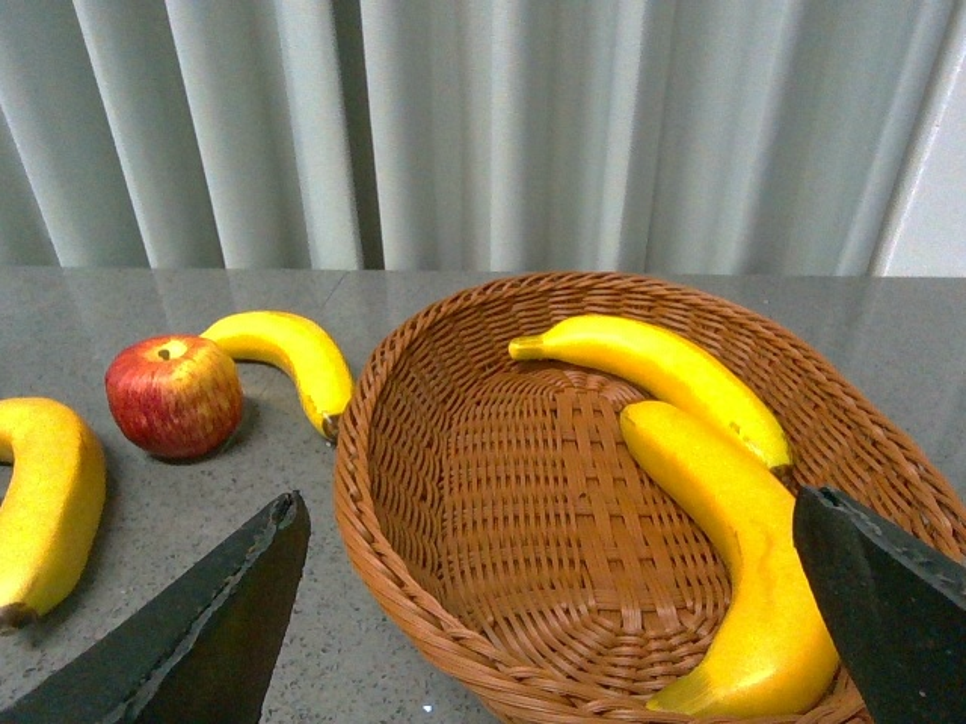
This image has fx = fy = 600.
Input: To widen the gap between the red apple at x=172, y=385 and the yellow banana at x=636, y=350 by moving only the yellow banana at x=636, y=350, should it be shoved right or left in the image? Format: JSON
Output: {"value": "right"}
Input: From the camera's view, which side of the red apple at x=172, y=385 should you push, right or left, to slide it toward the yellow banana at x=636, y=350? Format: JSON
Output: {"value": "left"}
